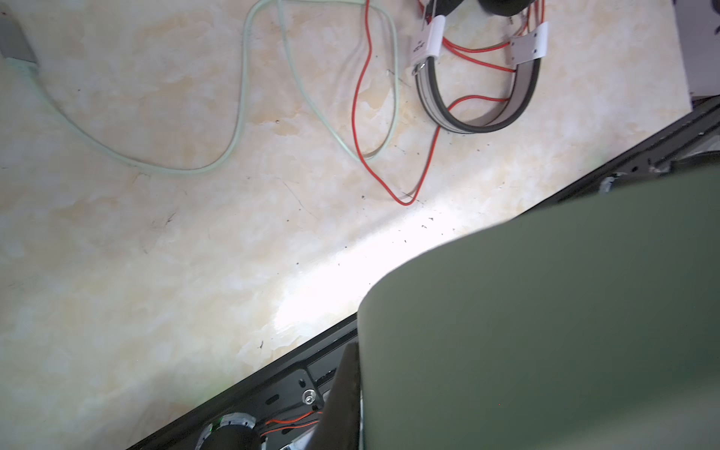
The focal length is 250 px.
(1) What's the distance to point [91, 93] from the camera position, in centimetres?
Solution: 23.7 cm
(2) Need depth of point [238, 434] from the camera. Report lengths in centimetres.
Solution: 25.8 cm
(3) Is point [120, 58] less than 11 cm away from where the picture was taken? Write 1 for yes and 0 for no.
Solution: 0
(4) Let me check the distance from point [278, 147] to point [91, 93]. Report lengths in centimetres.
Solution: 17.1 cm
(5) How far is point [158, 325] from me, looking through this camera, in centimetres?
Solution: 26.1 cm
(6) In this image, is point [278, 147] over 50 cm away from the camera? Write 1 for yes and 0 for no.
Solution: 0
